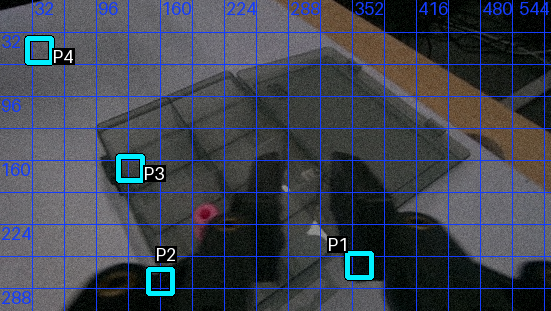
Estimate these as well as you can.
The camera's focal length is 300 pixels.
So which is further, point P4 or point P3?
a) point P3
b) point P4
b) point P4
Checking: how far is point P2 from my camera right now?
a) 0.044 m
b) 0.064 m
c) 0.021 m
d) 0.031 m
b) 0.064 m
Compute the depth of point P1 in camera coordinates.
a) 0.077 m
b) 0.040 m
a) 0.077 m
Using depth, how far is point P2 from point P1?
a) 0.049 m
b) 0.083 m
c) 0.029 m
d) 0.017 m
a) 0.049 m
